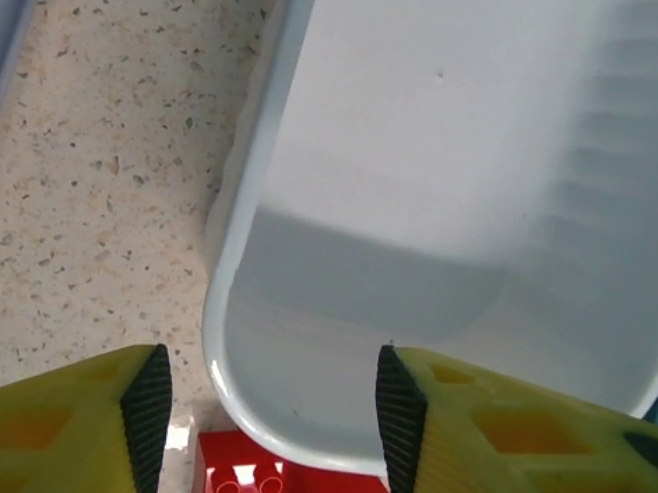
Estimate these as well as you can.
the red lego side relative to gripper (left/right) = left
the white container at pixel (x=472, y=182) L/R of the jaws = right
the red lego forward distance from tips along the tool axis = 5.8 centimeters
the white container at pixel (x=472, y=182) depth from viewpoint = 22.1 centimeters
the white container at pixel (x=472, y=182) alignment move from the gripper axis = right 8.0 centimeters; down 3.1 centimeters
